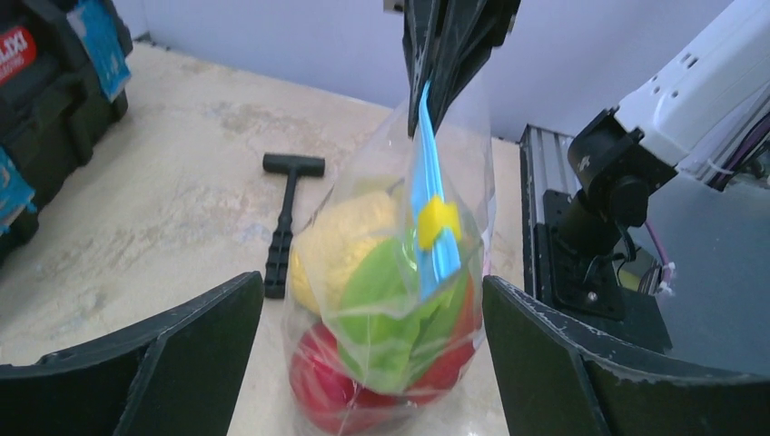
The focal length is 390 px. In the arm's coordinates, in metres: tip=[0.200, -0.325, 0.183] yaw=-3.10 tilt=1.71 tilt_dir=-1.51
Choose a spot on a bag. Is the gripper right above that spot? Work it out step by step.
Bag: at (380, 342)
Where the gripper would land: (350, 408)
Error right in the image ≈ 0.010 m
Error up in the image ≈ 0.011 m
Image right, in the arm's axes = (cos(yaw), sin(yaw)) = (cos(-3.10), sin(-3.10)) = (-0.999, -0.042)
Image up, in the arm's axes = (-sin(yaw), cos(yaw)) = (0.042, -0.999)
Move = error right × image right + error up × image up = 0.010 × (-0.999, -0.042) + 0.011 × (0.042, -0.999) = (-0.010, -0.011) m
Goal = tip + move = (0.200, -0.325) + (-0.010, -0.011) = (0.190, -0.336) m
Distance to move = √((-0.010)² + (-0.011)²) = 0.015 m
Lined up (within 0.02 m)? 0.015 < 0.02, so yes
